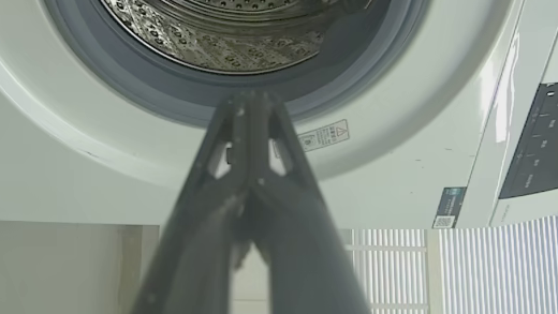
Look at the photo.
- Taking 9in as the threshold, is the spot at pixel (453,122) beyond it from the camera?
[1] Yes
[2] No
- [1]
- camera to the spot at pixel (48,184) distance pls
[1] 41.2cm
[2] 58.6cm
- [2]
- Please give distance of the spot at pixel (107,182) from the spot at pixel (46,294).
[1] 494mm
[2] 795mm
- [2]
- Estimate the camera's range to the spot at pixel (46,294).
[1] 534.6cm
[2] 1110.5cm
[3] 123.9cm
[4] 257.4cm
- [3]
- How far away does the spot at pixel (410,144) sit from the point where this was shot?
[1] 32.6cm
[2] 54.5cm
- [2]
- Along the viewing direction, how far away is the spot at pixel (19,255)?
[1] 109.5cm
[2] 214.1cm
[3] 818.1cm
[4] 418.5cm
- [1]
